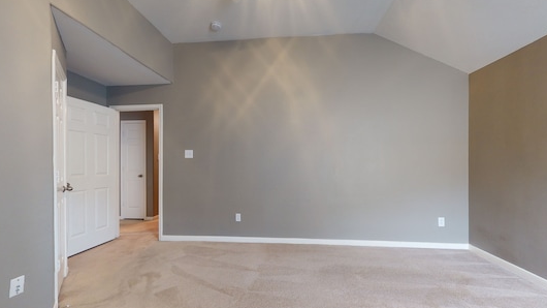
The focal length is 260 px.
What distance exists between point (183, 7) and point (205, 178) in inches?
84.2

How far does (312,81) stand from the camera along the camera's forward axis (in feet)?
12.1

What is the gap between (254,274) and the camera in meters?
2.65

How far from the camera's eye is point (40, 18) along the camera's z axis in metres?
1.89

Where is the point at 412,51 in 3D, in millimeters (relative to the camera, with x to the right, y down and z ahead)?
(1845, -1357, 3518)

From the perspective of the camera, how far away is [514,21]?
93.4 inches

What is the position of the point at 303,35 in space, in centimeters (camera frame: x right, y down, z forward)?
(42, -162, 368)

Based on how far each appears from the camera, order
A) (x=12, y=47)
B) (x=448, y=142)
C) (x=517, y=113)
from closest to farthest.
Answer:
(x=12, y=47), (x=517, y=113), (x=448, y=142)

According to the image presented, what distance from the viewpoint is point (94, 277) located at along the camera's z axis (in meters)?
2.59

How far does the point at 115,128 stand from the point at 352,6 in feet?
11.7

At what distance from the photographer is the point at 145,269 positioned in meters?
2.79

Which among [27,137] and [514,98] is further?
[514,98]

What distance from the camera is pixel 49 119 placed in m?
1.94

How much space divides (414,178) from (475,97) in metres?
1.23

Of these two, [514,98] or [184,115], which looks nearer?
[514,98]

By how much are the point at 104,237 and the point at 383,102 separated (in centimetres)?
428

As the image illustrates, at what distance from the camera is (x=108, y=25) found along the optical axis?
256 centimetres

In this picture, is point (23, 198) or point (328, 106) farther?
point (328, 106)

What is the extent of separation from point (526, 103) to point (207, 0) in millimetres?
3389

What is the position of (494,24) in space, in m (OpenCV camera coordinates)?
(2.09, -1.22, 2.50)

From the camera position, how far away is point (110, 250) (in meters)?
3.40

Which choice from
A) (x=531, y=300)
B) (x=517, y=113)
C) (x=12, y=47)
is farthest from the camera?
(x=517, y=113)

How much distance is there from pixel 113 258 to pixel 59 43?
230 cm
